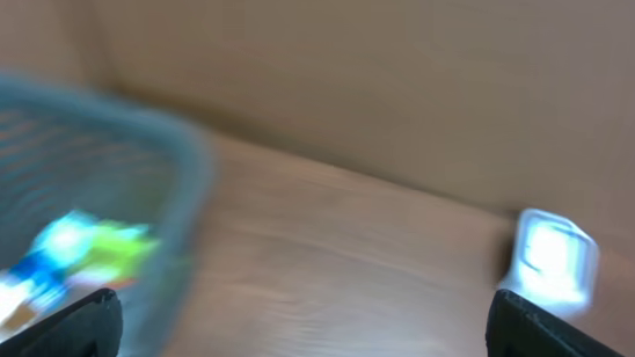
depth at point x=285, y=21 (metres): 0.519
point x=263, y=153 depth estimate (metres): 0.707
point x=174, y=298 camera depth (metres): 0.537
